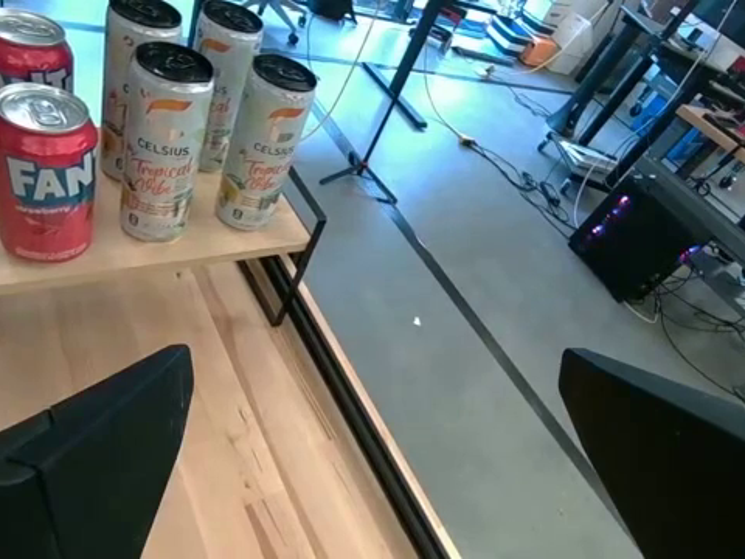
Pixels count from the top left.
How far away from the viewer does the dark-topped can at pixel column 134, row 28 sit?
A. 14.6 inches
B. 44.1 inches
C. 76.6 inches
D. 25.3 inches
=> A.
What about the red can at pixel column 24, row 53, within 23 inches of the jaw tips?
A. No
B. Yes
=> B.
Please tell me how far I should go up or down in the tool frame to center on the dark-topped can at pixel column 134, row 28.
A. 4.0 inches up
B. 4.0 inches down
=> A.
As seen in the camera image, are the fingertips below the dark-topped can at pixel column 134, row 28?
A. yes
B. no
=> A.
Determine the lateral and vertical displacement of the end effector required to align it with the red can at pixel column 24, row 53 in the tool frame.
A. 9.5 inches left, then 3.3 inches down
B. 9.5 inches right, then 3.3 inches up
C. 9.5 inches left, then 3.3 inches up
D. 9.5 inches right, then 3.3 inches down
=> C.
